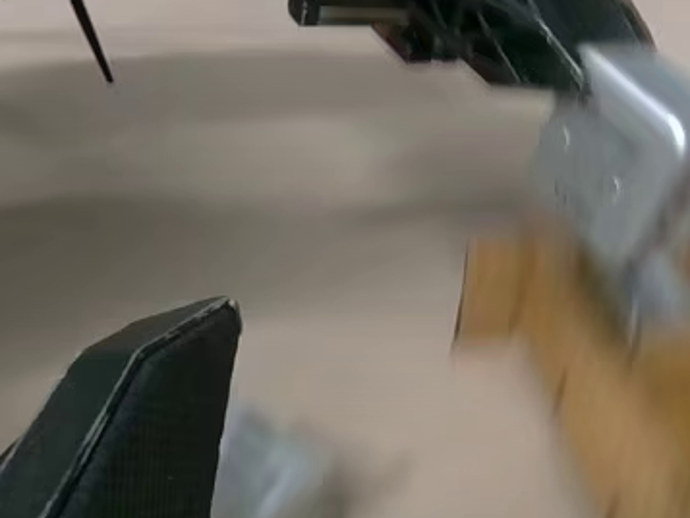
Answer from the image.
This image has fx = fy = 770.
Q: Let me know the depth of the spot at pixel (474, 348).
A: I'd say 0.276 meters.
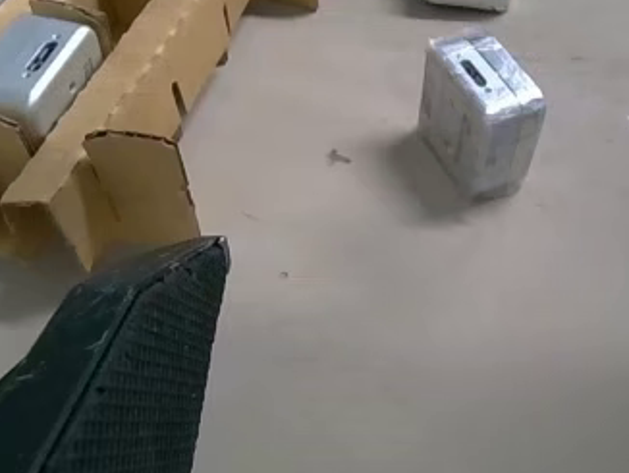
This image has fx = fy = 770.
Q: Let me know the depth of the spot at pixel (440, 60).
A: I'd say 0.235 meters.
